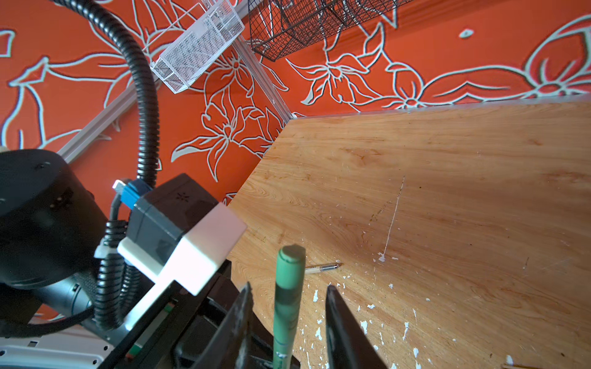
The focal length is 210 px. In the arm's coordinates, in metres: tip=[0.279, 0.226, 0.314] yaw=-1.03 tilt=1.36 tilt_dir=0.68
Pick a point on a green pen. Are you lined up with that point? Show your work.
Green pen: pixel (286, 319)
Going straight down, the gripper lands: below the image
Offset right in the image ≈ 0.000 m
Offset up in the image ≈ -0.008 m, after correcting for the viewing angle (in raw pixels, the point is above the landing spot)
Image right, in the arm's axes = (cos(yaw), sin(yaw)) = (cos(-1.03), sin(-1.03)) = (0.515, -0.857)
Image up, in the arm's axes = (-sin(yaw), cos(yaw)) = (0.857, 0.515)
Move = offset right × image right + offset up × image up = 0.000 × (0.515, -0.857) + (-0.008) × (0.857, 0.515) = (-0.007, -0.004) m
Target = tip + move = (0.279, 0.226) + (-0.007, -0.004) = (0.272, 0.222) m
Distance to move = √((-0.007)² + (-0.004)²) = 0.008 m
Lined up (within 0.02 m)? 0.008 < 0.02, so yes
